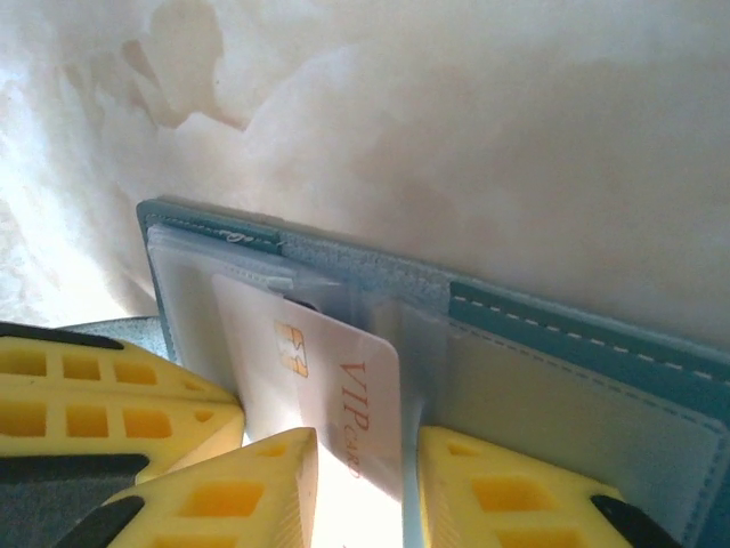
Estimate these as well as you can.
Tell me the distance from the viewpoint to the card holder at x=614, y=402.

approximately 6.6 centimetres

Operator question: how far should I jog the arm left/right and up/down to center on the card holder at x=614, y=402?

right by 3.6 centimetres and up by 2.7 centimetres

